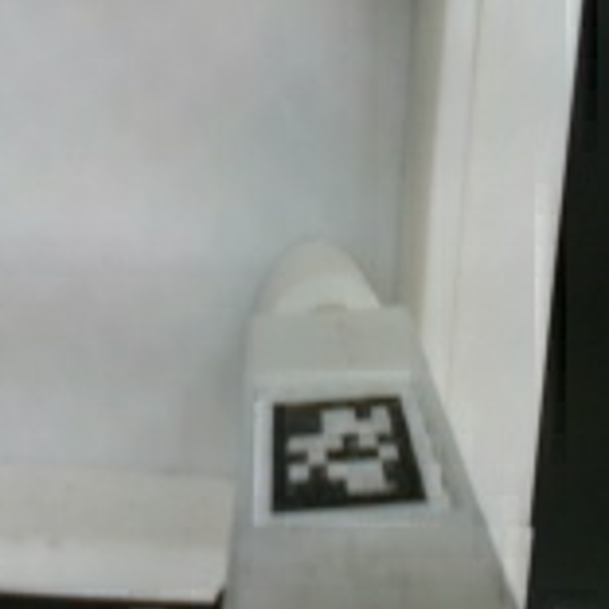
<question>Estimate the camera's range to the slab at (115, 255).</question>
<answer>Roughly 14.8 centimeters</answer>
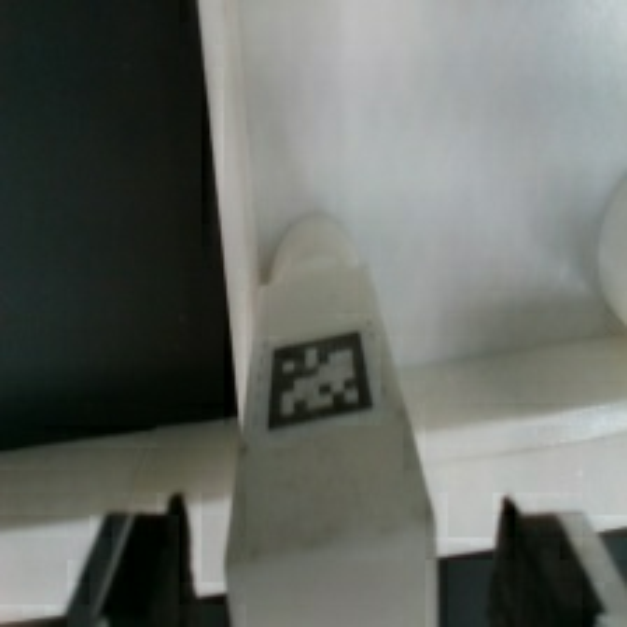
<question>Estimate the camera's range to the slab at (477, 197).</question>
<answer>Roughly 15.0 centimeters</answer>
